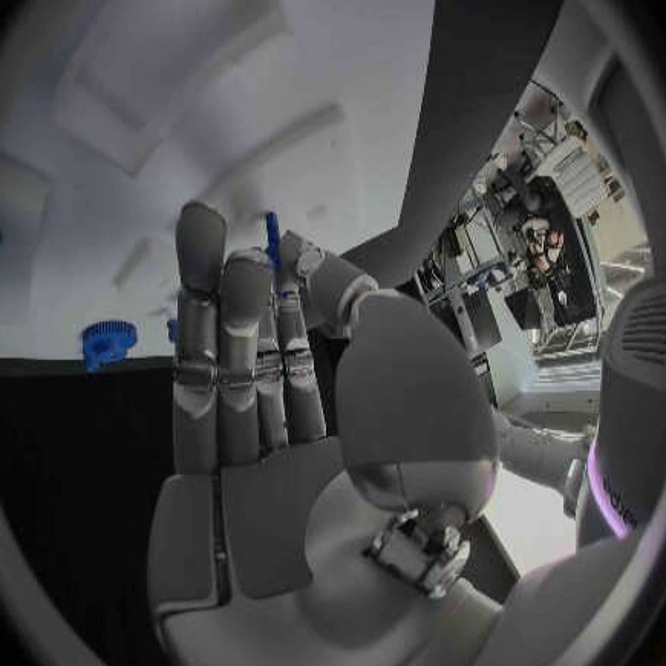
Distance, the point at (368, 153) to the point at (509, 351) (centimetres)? The vector from the point at (368, 153) to the point at (509, 351) has a length of 404.9 centimetres.
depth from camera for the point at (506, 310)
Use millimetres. From the viewpoint of this photo, the point at (506, 310) is 2823 millimetres away.
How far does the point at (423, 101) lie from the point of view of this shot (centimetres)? The camera sees the point at (423, 101) at a depth of 9.0 centimetres.
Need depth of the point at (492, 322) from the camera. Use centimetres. The point at (492, 322) appears at a camera distance of 115.8 centimetres.
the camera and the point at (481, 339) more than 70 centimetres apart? yes
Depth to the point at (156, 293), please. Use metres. Seen from the camera, the point at (156, 293) lies at a depth of 0.135 metres.
